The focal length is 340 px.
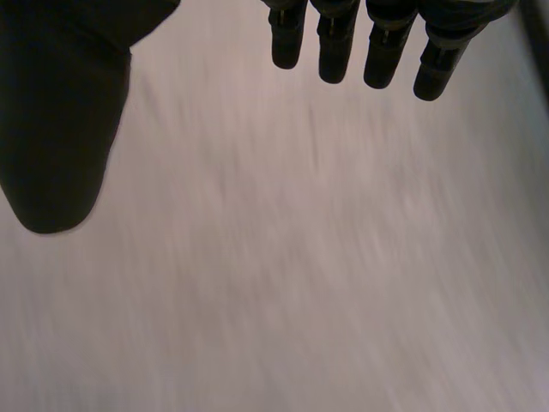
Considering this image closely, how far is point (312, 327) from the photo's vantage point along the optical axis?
0.645 m

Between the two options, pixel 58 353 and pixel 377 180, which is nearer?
pixel 58 353

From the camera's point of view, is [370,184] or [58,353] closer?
[58,353]

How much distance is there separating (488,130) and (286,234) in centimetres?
76.4

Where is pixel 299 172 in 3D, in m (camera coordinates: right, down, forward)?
(0.056, -0.060, 0.673)

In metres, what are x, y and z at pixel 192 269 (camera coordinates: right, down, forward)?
(-0.130, 0.108, 0.557)

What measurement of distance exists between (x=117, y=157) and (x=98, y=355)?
0.295 meters

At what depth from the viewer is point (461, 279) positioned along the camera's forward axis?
86.0 centimetres

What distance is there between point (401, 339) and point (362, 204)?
31.3 cm

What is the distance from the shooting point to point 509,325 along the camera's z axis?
930 millimetres

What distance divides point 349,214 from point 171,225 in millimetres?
368

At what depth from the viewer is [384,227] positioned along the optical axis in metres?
0.760

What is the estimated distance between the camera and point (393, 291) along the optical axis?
0.751 m

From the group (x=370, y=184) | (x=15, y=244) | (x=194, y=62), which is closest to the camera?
(x=15, y=244)

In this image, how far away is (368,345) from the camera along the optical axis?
70.3 cm

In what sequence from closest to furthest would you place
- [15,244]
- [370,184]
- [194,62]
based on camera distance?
1. [15,244]
2. [194,62]
3. [370,184]

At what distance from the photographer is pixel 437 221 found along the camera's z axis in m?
0.847

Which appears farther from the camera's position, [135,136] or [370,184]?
[370,184]

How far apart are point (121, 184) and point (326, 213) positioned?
0.387 m

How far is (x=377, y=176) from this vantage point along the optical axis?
2.518 ft

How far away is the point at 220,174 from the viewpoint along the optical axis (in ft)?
1.954

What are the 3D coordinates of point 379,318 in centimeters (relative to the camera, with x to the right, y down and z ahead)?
(23.2, 24.7, 72.4)

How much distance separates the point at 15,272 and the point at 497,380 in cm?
109.6
